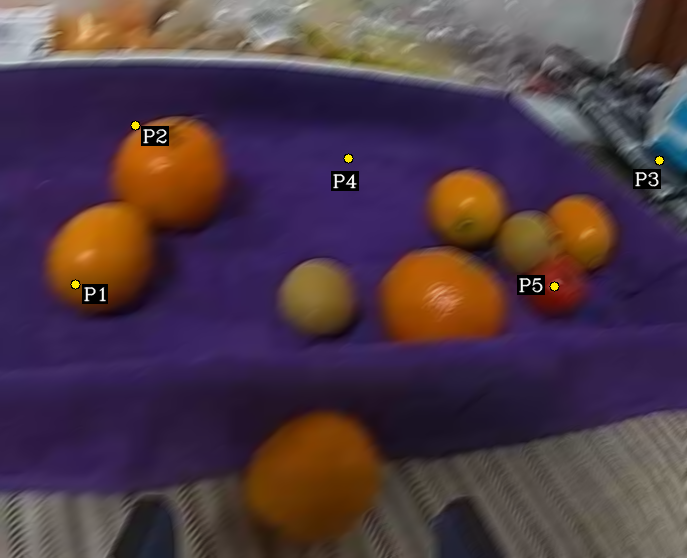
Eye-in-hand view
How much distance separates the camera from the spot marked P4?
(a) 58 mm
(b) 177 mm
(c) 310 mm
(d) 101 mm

c

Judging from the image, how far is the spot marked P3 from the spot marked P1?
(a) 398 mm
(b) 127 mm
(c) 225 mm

a

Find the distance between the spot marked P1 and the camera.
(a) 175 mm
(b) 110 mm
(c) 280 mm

a

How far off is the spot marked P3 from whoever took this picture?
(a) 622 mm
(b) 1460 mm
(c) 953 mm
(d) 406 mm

d

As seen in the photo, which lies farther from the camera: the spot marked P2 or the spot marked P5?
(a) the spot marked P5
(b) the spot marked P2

b

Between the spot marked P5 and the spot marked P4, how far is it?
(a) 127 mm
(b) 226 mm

a

